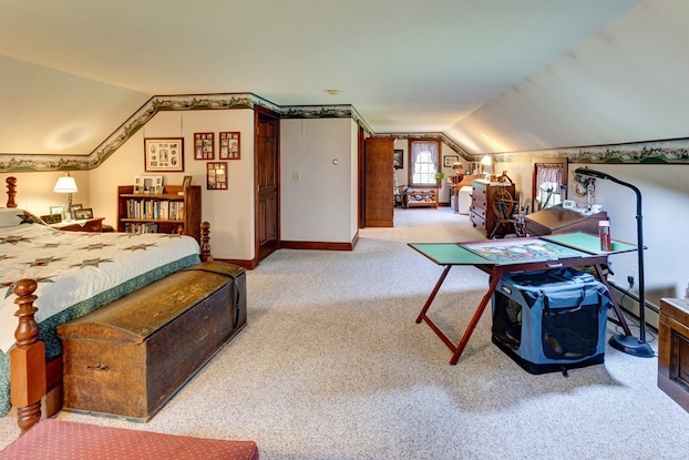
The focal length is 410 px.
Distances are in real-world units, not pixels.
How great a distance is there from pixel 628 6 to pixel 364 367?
8.79ft

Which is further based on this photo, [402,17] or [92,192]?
[92,192]

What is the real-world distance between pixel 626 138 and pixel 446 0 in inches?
103

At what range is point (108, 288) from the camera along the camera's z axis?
252 cm

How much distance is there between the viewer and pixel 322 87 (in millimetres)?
4742

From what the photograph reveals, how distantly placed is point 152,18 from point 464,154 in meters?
10.3

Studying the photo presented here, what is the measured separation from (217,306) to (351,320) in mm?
1174

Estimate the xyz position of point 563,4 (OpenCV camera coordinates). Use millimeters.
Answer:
(1245, -1280, 2343)

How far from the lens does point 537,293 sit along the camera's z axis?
2.60 meters

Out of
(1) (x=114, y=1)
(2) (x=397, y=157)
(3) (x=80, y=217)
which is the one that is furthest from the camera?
(2) (x=397, y=157)

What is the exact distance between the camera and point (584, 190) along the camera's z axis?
4734 millimetres

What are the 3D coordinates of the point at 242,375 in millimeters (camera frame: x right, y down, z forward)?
(-657, 931, 2653)

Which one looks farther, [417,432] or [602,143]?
[602,143]

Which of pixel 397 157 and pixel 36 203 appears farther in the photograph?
pixel 397 157

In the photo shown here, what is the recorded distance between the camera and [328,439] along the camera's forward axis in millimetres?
2036

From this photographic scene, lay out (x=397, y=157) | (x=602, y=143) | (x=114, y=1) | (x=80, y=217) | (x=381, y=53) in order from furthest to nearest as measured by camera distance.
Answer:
1. (x=397, y=157)
2. (x=80, y=217)
3. (x=602, y=143)
4. (x=381, y=53)
5. (x=114, y=1)

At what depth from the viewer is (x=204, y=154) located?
530 centimetres

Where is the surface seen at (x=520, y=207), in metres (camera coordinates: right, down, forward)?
(3.15, -0.40, 7.40)

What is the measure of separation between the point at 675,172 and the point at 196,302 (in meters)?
3.71

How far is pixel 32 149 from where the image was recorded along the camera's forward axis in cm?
468

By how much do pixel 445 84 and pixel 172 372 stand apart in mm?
3984

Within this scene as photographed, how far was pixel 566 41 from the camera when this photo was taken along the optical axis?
9.89 feet

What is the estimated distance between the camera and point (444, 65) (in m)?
3.78
